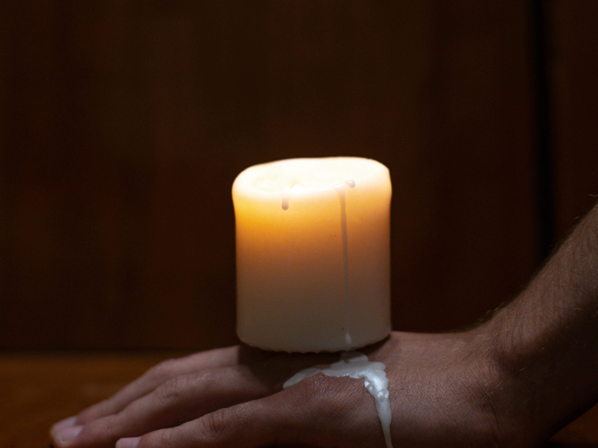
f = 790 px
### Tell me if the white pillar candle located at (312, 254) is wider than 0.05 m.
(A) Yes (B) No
A

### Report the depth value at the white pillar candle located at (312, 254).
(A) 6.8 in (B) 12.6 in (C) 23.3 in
B

